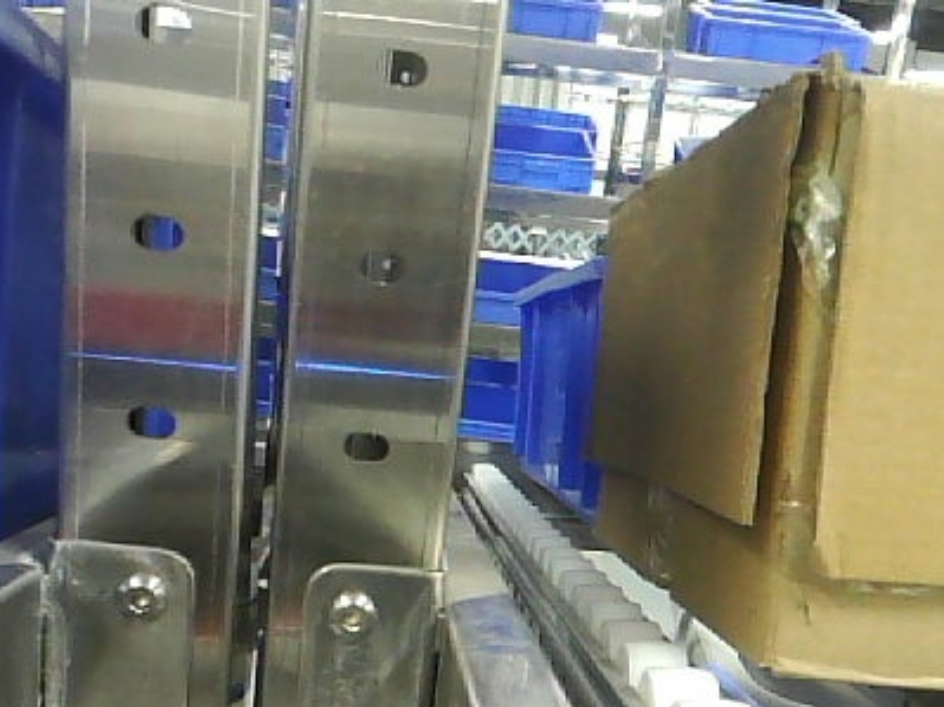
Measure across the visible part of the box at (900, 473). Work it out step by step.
Real size ≈ 19.4 cm
Edges: (881, 683), (935, 91)
Size in pixels = √((935 - 881)² + (683 - 91)²) = 594 px
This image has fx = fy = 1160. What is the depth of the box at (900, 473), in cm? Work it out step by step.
Depth = focal length · real size / size in pixels = 1160 · 19.4 / 594 = 37.9 cm
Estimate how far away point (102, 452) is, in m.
0.309
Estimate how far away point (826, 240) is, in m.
0.380
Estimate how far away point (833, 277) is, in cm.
37.7
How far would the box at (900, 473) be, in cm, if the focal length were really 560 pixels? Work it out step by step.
Depth = focal length · real size / size in pixels = 560 · 19.4 / 594 = 18.3 cm
